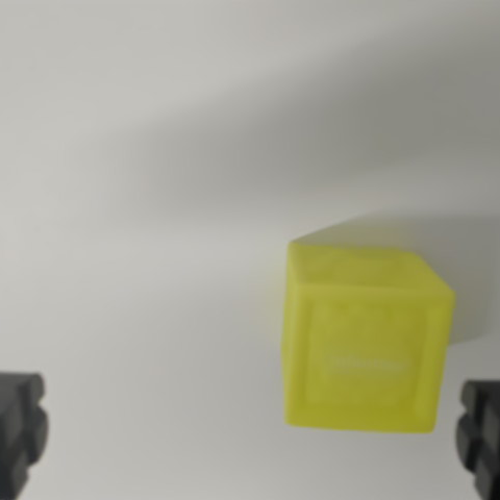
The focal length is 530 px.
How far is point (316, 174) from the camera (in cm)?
21.9
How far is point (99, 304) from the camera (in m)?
0.236
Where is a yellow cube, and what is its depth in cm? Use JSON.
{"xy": [368, 318], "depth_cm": 17.9}
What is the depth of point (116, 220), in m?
0.225
